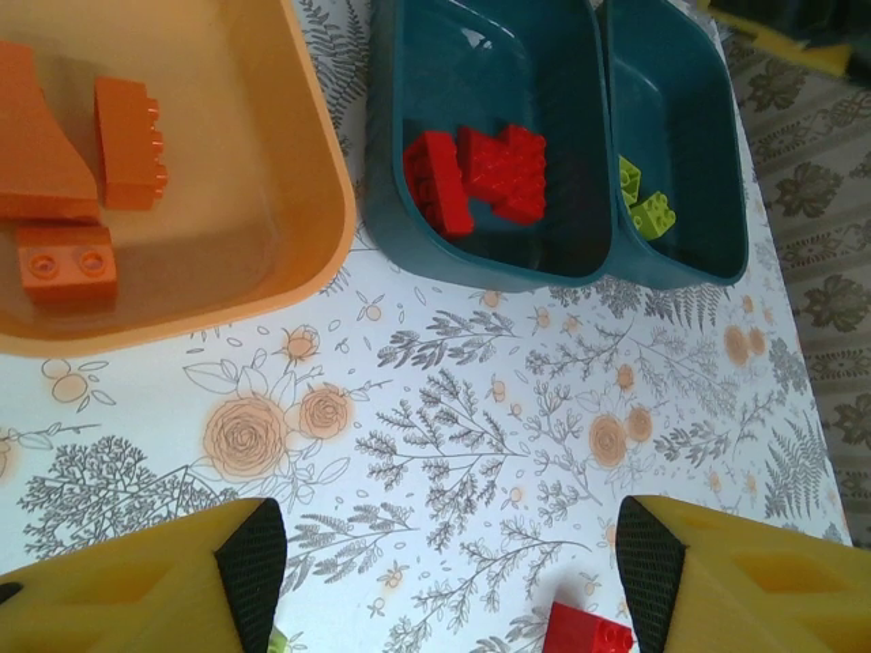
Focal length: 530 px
To group a napkin with the orange tub at (249, 230), which side of the photo, left or right, should it be placed on?
[A] right
[B] left
Answer: [B] left
Is the pixel column number of the orange brick at (46, 182) lower than that of the image's centre column?
[A] yes
[B] no
Answer: [A] yes
Which way, right or left, should a helper shove the orange brick at (46, 182), as seen by the camera, so the gap between it and the gripper shrinks?
[A] right
[B] left
Answer: [A] right
If you push the orange lego at (125, 112) toward the centre of the photo, on which side of it are you, left or right?
[A] left
[B] right
Answer: [A] left
